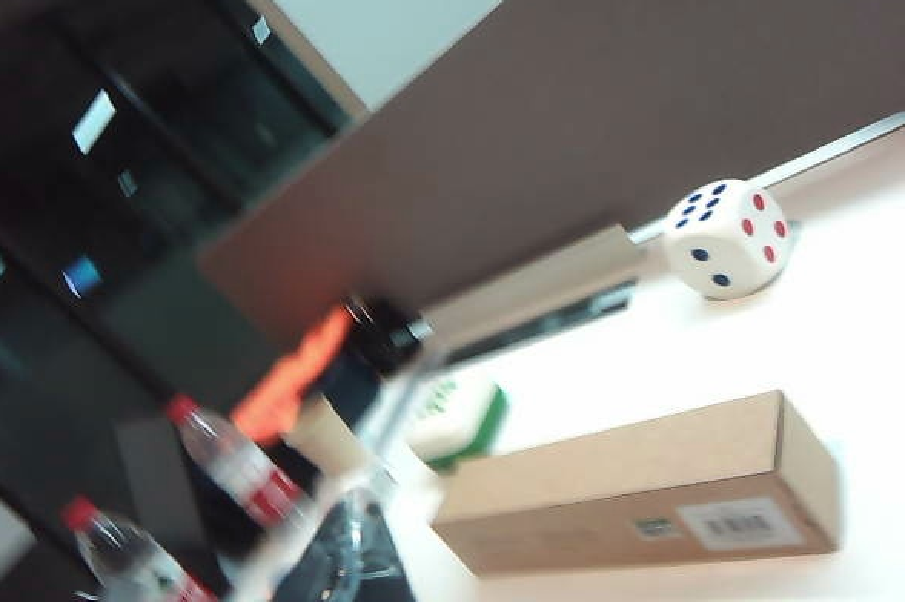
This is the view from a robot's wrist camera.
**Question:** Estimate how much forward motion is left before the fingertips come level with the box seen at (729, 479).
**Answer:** Approximately 8.2 inches

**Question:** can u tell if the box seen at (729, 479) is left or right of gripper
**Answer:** Right

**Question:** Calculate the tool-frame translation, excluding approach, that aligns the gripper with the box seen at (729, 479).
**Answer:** Right: 7.0 inches, down: 9.7 inches

